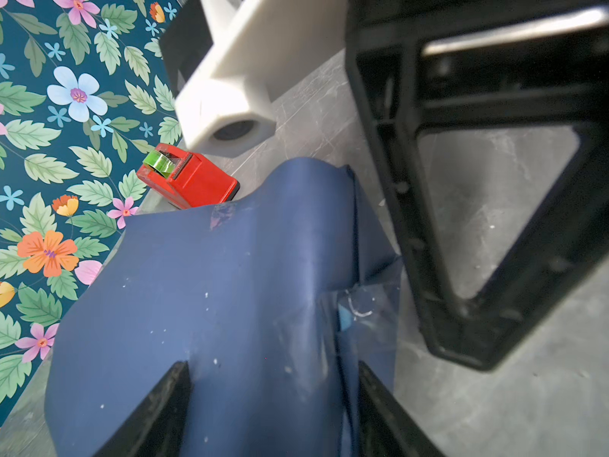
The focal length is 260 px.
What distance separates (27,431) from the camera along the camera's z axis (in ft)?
0.885

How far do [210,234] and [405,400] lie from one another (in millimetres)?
122

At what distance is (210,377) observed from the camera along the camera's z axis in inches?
3.51

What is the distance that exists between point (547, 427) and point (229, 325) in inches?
4.72

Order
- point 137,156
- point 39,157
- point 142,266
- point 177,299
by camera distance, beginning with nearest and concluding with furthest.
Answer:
point 177,299 < point 142,266 < point 39,157 < point 137,156

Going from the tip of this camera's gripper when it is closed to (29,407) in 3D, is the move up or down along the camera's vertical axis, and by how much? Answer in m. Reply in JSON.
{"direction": "down", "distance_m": 0.178}

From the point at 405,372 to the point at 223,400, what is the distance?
0.089 metres

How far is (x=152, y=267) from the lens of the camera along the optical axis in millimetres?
147

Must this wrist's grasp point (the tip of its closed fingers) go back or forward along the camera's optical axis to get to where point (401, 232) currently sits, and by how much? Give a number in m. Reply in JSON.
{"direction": "back", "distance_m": 0.021}

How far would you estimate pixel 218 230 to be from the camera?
0.134 m

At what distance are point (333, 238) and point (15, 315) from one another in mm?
551

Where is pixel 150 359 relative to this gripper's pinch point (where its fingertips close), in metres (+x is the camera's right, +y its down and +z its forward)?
(-0.058, 0.005, 0.017)

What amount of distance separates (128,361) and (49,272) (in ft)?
1.446

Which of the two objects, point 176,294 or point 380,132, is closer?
point 380,132

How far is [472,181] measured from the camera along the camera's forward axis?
0.165 m

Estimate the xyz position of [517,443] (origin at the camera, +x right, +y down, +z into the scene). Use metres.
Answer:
(0.077, 0.073, 0.104)

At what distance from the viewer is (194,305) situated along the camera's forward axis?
0.372ft

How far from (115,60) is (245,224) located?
0.595 meters

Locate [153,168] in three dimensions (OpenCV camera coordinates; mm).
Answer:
(-193, -71, 301)

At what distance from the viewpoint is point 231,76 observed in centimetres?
8.2

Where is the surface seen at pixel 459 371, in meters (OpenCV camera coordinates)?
(0.067, 0.059, 0.121)

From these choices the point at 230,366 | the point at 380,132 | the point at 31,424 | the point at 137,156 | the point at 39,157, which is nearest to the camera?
the point at 380,132

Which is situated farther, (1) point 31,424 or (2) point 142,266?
(1) point 31,424

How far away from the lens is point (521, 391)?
0.110 meters

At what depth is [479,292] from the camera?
79mm

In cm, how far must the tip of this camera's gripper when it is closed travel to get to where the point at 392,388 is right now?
6.8

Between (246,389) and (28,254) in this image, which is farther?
(28,254)
